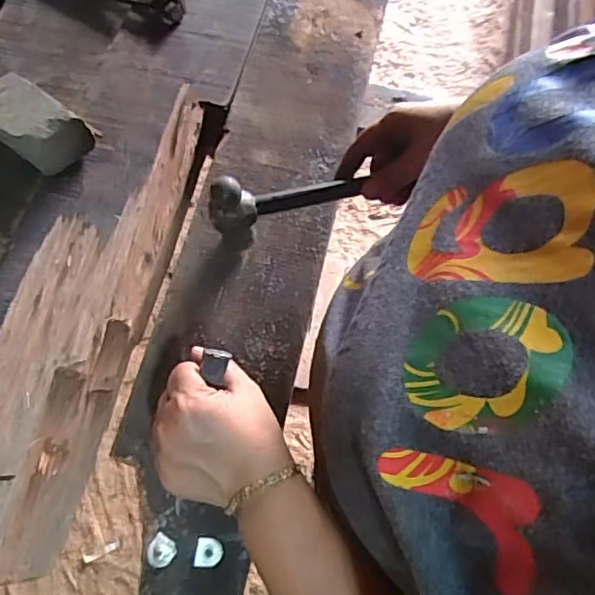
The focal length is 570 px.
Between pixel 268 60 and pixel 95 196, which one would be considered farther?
pixel 268 60

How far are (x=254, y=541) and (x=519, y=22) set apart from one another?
1.77 meters

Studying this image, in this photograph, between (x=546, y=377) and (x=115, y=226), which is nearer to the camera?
(x=546, y=377)

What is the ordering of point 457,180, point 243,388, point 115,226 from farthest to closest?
point 115,226
point 243,388
point 457,180

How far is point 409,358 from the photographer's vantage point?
0.755 ft

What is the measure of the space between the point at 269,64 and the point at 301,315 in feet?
0.96

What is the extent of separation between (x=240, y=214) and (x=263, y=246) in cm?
7.3

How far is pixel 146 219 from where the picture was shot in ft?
1.79

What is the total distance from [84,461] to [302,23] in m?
0.52

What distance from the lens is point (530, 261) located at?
0.707ft

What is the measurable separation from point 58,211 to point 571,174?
0.46 meters

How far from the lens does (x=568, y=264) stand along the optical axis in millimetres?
200

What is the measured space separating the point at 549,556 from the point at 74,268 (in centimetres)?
46.4

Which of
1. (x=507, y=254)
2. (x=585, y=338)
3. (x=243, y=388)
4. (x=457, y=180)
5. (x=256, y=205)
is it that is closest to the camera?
(x=585, y=338)

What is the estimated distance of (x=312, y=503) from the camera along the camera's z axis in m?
0.35

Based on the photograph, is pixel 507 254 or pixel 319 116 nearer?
pixel 507 254

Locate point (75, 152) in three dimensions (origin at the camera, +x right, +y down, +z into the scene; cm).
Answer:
(-21.1, -13.6, 53.3)

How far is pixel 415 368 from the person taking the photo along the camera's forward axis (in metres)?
0.23

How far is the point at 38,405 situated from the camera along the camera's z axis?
0.48 meters

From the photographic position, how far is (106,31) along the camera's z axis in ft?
2.12

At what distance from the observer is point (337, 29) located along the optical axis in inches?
25.68

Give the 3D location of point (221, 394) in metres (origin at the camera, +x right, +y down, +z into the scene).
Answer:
(-0.052, 0.066, 0.379)

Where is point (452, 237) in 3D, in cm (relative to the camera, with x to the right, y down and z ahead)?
(6.7, -2.6, 25.2)
